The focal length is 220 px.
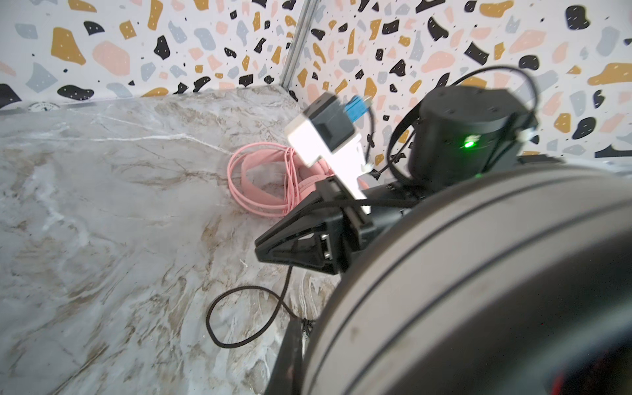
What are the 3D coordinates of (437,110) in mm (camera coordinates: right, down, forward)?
(90, -65, 159)

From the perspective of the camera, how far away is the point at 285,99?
0.728m

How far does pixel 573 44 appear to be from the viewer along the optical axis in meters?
0.441

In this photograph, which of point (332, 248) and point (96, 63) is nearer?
point (332, 248)

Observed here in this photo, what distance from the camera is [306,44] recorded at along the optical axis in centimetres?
72.3

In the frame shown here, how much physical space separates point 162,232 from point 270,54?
1.965 ft

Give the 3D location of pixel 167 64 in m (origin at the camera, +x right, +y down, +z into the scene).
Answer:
(-0.323, -0.299, 0.494)

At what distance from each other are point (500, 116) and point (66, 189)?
512 mm

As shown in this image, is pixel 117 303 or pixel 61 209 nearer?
pixel 117 303

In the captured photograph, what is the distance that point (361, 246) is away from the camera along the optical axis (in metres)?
0.180

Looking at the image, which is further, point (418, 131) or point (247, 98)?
point (247, 98)

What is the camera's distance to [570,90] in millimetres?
464

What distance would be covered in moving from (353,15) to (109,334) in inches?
32.12

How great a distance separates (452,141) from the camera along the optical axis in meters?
0.154

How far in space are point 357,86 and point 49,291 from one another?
76.5 cm

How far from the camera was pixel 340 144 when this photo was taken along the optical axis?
0.553 ft

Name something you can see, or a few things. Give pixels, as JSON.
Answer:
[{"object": "black cable", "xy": [219, 328]}, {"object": "headset", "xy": [479, 290]}, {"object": "pink headphones", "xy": [260, 184]}]

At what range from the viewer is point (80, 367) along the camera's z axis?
23.5cm
